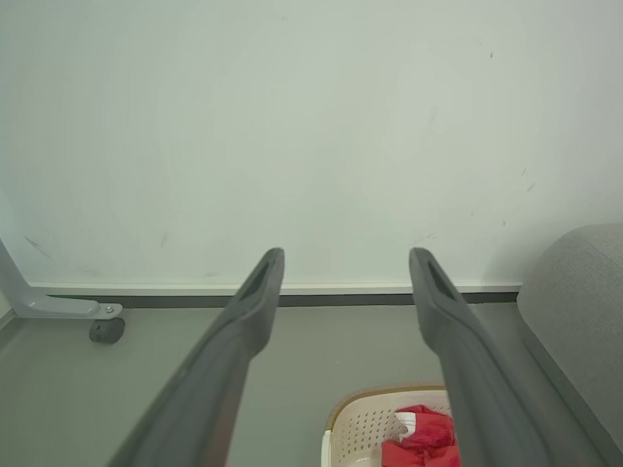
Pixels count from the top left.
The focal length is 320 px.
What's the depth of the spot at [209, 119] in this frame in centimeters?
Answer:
56.4
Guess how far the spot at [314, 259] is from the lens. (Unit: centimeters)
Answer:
71.4
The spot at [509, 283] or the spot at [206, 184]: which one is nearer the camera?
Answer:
spot at [206, 184]
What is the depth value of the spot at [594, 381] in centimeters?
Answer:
43.7
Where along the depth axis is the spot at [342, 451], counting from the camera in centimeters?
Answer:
45.6
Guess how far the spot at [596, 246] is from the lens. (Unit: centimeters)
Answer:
48.9
